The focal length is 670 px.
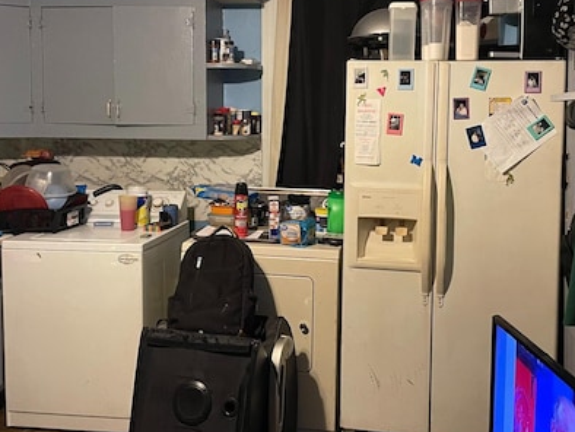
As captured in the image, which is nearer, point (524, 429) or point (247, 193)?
point (524, 429)

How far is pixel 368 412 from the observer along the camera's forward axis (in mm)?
2946

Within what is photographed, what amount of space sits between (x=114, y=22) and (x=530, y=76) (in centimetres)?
207

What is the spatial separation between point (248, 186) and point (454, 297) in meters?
1.43

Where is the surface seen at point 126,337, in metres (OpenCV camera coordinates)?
(-0.71, 0.54, 3.07)

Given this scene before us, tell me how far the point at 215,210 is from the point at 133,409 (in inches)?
45.6

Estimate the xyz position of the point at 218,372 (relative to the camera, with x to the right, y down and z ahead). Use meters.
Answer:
(-0.25, 0.57, 2.53)

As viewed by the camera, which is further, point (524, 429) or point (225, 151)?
point (225, 151)

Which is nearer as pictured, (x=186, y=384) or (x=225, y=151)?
(x=186, y=384)

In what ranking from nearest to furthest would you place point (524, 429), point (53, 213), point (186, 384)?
1. point (524, 429)
2. point (186, 384)
3. point (53, 213)

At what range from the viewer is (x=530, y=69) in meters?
2.60

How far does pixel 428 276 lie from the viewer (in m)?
2.76

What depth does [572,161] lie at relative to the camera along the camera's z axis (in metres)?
2.58

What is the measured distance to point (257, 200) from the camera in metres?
3.55

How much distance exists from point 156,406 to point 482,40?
201 cm

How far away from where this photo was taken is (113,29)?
3414 mm

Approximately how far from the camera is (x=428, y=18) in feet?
8.87

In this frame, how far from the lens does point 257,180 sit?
378 cm

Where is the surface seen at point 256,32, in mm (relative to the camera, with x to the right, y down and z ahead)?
(-173, -1012, 3656)

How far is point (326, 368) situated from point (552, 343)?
0.96 metres

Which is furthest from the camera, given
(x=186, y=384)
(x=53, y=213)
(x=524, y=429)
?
(x=53, y=213)

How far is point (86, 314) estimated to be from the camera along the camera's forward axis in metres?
3.09

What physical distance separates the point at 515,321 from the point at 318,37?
1.78 meters
